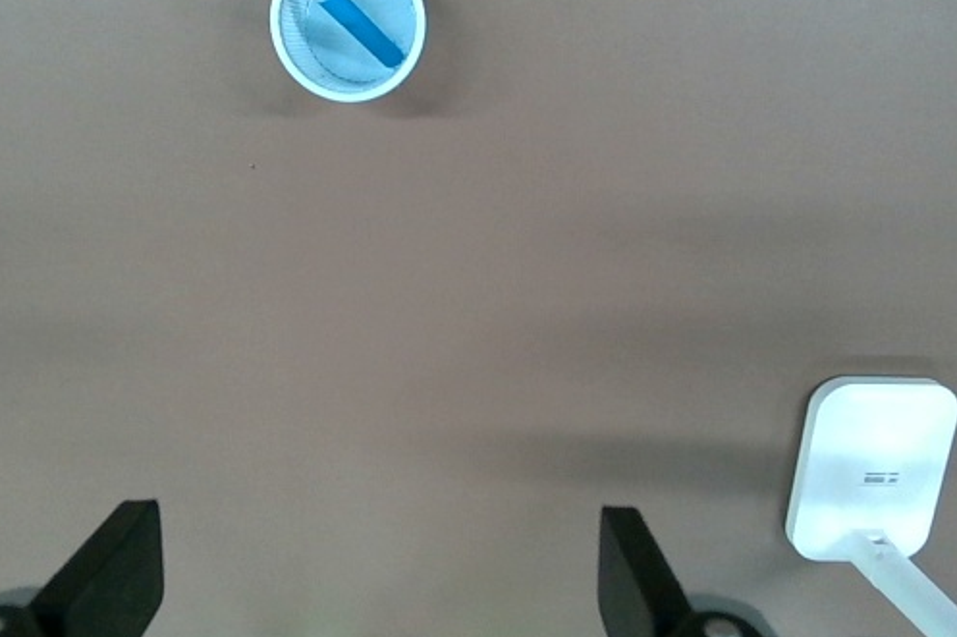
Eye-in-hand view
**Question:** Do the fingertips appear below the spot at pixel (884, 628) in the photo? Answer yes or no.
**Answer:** No

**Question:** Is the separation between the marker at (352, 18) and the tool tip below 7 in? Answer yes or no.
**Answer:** No

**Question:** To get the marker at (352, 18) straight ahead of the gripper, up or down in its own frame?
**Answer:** Up

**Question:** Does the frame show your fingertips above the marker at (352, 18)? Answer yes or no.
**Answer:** No

